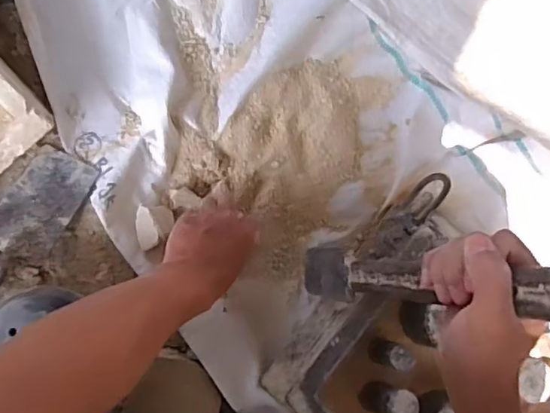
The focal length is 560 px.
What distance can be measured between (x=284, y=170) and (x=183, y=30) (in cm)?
20.7

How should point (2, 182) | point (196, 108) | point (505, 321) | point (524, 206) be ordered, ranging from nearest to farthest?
point (505, 321) → point (2, 182) → point (196, 108) → point (524, 206)

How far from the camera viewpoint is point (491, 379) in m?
0.358

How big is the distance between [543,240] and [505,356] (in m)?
0.423

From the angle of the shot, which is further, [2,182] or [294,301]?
[294,301]

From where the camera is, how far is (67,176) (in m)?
0.593

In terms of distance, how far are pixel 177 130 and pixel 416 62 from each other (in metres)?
0.312

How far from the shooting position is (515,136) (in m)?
0.716

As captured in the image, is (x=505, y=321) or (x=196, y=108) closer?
(x=505, y=321)

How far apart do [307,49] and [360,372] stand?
0.376 metres

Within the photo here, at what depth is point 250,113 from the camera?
0.646 meters

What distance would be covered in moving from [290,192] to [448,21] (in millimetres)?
296

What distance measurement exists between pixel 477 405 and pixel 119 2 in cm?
54.5

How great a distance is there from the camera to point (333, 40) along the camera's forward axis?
68.6cm

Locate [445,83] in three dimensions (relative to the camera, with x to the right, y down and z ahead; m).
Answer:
(0.212, -0.154, 0.705)

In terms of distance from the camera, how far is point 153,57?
2.058 ft

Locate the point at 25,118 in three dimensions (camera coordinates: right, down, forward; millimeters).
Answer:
(-244, -86, 529)

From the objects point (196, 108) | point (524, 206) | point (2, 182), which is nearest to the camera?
point (2, 182)

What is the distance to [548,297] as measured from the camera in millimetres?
328

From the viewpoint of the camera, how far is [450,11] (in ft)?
2.300

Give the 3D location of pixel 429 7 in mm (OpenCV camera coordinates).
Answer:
(192, -249, 697)

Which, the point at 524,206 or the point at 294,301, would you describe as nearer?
the point at 294,301

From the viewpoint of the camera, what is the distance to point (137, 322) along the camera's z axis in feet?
1.154
